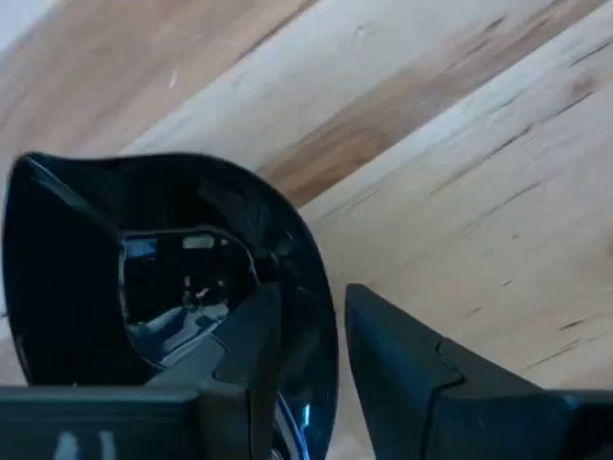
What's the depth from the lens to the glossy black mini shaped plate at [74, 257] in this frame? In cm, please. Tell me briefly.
Roughly 11.0 centimeters from the viewpoint.
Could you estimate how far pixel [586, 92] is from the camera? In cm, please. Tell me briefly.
About 11.7 centimeters.
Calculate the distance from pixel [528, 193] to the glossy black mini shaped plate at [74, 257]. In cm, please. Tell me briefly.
About 12.9 centimeters.
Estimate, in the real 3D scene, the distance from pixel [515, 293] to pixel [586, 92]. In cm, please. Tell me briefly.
Looks like 5.9 centimeters.
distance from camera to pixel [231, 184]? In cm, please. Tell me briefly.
Approximately 10.6 centimeters.
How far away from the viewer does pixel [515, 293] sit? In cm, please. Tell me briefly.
About 12.5 centimeters from the camera.
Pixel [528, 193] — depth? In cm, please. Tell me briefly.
About 12.1 centimeters from the camera.
